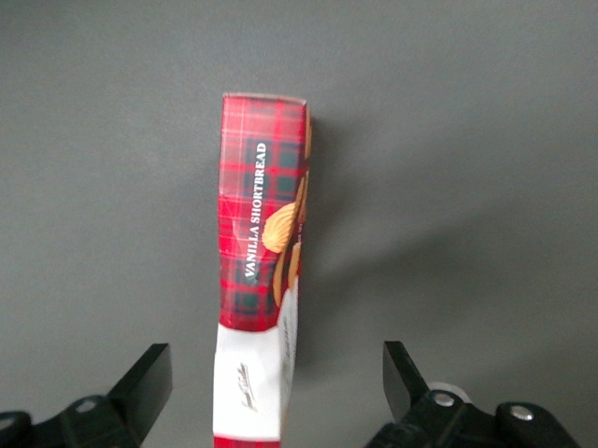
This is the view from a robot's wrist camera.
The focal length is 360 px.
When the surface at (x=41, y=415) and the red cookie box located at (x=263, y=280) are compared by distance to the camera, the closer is the red cookie box located at (x=263, y=280).
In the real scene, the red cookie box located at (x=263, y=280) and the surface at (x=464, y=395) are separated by 23 cm, point to point.
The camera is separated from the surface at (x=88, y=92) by 27 cm.
